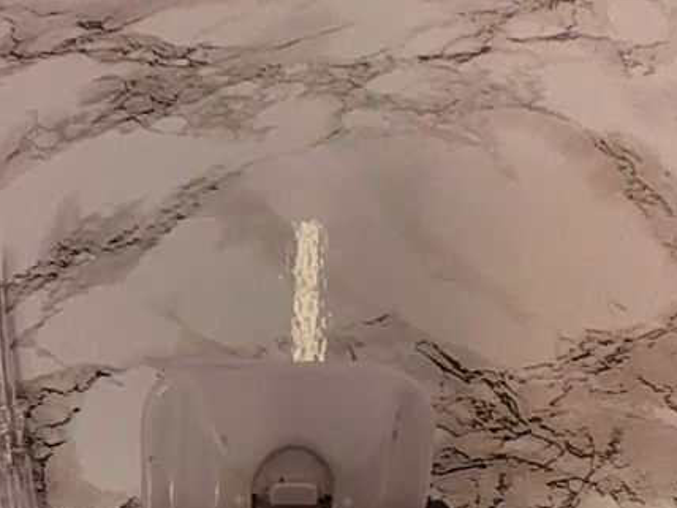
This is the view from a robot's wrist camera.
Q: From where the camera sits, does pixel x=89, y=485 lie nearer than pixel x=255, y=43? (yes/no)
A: Yes.
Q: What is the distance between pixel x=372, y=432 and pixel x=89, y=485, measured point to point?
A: About 12.9 cm.
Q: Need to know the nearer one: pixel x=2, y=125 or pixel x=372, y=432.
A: Pixel x=372, y=432.
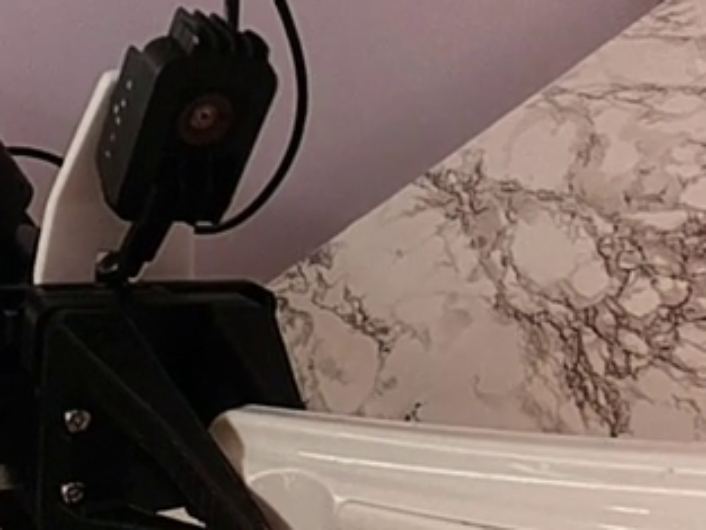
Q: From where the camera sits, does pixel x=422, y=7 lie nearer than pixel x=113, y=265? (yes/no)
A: No.
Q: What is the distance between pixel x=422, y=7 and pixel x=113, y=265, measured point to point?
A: About 55.9 cm.
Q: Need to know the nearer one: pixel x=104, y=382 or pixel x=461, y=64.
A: Pixel x=104, y=382.
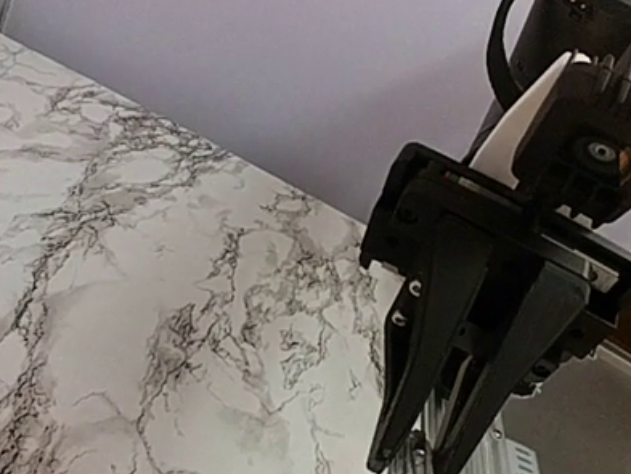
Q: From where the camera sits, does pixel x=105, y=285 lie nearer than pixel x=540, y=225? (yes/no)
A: No.
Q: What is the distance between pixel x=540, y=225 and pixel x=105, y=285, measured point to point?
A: About 32.2 cm.
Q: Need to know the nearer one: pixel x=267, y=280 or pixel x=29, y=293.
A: Pixel x=29, y=293.
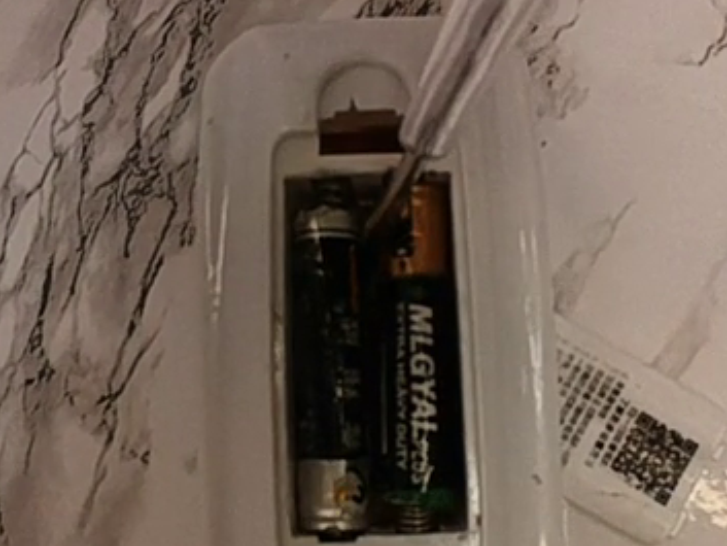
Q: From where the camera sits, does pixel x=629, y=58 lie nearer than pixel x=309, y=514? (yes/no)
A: No.
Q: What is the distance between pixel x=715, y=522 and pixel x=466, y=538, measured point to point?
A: About 4.3 cm.
